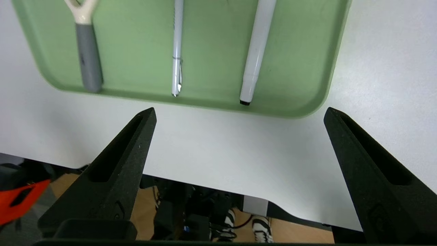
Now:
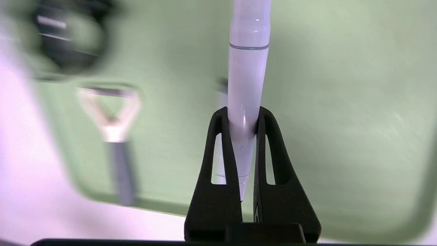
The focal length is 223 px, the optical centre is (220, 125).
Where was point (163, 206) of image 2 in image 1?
[125, 94]
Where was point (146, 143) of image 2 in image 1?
[110, 29]
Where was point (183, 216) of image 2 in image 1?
[142, 104]
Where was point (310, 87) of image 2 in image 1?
out of view
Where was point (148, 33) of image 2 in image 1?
out of view
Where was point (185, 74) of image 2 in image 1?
out of view
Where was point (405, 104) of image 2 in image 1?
out of view
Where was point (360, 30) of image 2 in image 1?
out of view
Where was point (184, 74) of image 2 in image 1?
out of view
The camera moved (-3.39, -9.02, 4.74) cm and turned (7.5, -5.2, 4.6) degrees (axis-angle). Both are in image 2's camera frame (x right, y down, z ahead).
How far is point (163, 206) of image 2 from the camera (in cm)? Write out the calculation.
Same point in image 1: (125, 94)
Lens distortion: small
Without the rotation = (125, 94) rotated by (-7.5, 5.2, -4.6) degrees = (148, 131)
Shift in y = 131 - 206 = -75 px
Pixels from centre = 131 - 125 = 6 px
Depth = (focal length · move down - pixels from centre · move ahead) / shift = (223 · (-9.02) - 6 · 4.74) / (-75) = (-2011.46 - 28.44) / (-75) = -2039.9 / (-75) = 27.2 cm
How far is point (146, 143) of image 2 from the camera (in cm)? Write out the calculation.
Same point in image 1: (110, 29)
Lens distortion: small
Without the rotation = (110, 29) rotated by (-7.5, 5.2, -4.6) degrees = (133, 72)
Shift in y = 72 - 143 = -71 px
Pixels from centre = 72 - 125 = -53 px
Depth = (focal length · move down - pixels from centre · move ahead) / shift = (223 · (-9.02) - (-53) · 4.74) / (-71) = (-2011.46 - (-251.22)) / (-71) = -1760.24 / (-71) = 24.8 cm
